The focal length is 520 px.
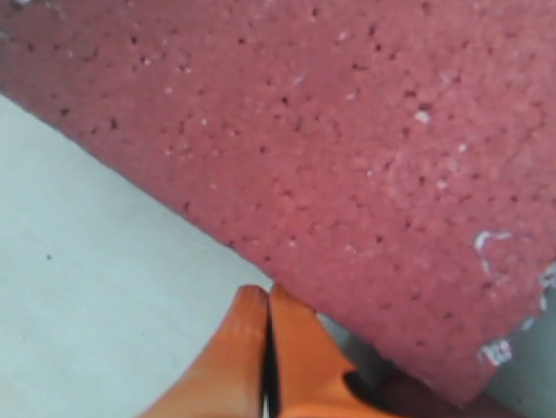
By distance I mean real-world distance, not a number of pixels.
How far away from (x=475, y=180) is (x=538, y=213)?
13mm

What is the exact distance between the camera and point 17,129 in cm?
16.3

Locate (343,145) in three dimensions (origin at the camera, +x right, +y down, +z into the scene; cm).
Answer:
(1.3, -1.2, 10.2)

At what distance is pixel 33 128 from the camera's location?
162 mm

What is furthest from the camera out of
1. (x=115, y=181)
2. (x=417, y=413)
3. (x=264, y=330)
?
(x=115, y=181)

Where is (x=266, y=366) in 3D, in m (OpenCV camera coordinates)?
(-0.002, 0.028, 0.097)

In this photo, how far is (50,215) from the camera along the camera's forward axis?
6.48 inches

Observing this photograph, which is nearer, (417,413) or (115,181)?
(417,413)

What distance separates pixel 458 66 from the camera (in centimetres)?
9.8

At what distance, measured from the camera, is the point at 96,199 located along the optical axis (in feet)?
0.531

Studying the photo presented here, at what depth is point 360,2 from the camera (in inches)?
3.85

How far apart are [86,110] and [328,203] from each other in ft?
0.171

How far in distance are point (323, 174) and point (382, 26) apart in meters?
0.030

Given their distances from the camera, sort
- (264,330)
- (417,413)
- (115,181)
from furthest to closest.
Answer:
(115,181) → (417,413) → (264,330)

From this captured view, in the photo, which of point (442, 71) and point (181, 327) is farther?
point (181, 327)

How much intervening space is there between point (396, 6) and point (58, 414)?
0.158 metres

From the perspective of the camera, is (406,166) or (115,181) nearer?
(406,166)

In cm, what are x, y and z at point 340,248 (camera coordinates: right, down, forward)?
(1.3, 0.8, 10.5)

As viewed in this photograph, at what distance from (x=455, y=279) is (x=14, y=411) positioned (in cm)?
14.9

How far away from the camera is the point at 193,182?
10.6cm

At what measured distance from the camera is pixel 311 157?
0.103 m

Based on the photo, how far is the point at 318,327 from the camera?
3.78 inches

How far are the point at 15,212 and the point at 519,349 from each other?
155mm
